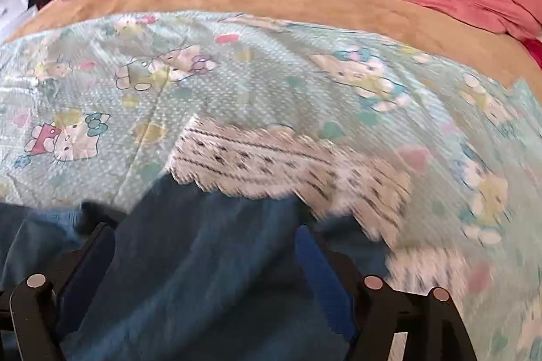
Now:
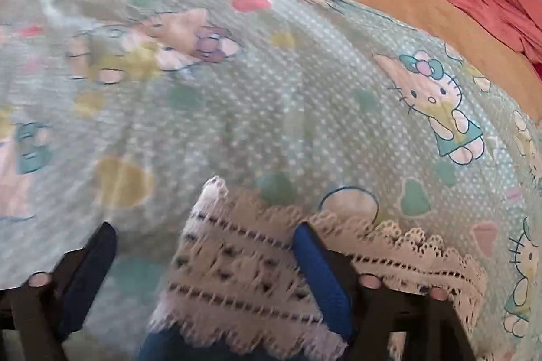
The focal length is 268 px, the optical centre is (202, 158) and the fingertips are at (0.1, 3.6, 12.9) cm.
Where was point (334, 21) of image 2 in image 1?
[281, 39]
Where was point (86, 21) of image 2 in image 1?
[125, 57]
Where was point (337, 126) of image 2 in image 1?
[270, 96]
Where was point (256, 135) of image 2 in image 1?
[221, 105]
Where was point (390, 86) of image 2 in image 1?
[317, 71]
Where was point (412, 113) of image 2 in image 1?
[335, 85]
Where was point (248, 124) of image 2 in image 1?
[217, 101]
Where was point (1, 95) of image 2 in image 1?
[72, 101]
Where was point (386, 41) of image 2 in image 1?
[323, 45]
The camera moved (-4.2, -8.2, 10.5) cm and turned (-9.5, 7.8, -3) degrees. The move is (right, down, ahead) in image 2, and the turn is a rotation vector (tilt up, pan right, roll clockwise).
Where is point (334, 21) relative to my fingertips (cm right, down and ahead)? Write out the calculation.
Same point in image 1: (281, 39)
Lens distortion: too large to triangulate
Estimated depth: about 18.5 cm
Right of the camera: about 11.2 cm
Down from the camera: about -11.6 cm
From the fingertips = (right, down, depth) - fingertips = (11.2, -11.6, 18.5) - (0.1, 3.6, 12.9) = (11.1, -15.2, 5.6) cm
Would the fingertips close on that exact spot? no
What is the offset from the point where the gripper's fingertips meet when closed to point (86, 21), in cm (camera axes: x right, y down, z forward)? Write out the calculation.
Same point in image 1: (125, 57)
Lens distortion: too large to triangulate
Estimated depth: about 19.7 cm
Right of the camera: about -10.3 cm
Down from the camera: about -12.2 cm
From the fingertips = (right, down, depth) - fingertips = (-10.3, -12.2, 19.7) - (0.1, 3.6, 12.9) = (-10.4, -15.8, 6.8) cm
Would the fingertips close on that exact spot? no
